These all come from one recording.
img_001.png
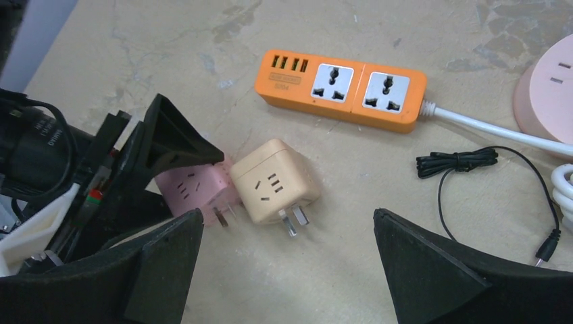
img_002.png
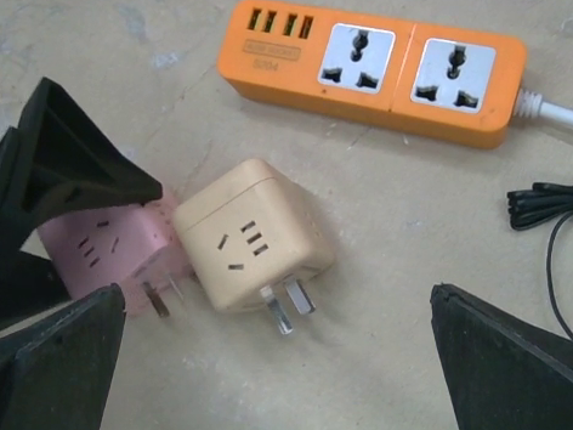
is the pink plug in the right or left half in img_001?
Left
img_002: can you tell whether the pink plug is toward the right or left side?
Left
